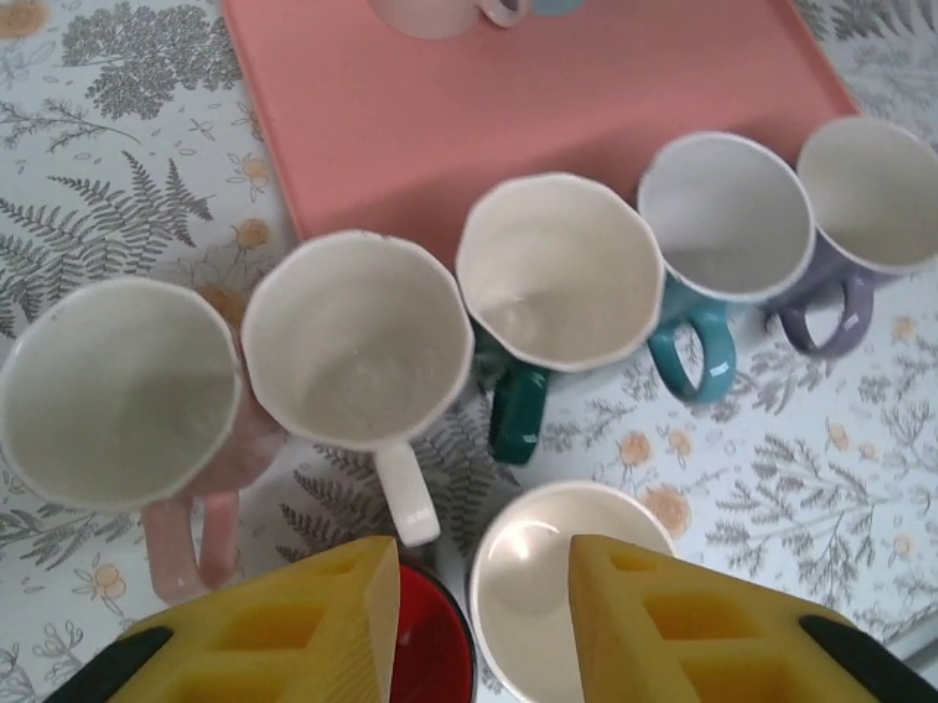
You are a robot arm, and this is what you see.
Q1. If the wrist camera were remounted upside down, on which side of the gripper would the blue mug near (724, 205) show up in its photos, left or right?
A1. left

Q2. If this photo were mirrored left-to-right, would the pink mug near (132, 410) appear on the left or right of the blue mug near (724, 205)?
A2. right

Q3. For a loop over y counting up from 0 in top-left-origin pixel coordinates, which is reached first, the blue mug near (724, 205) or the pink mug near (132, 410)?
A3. the blue mug

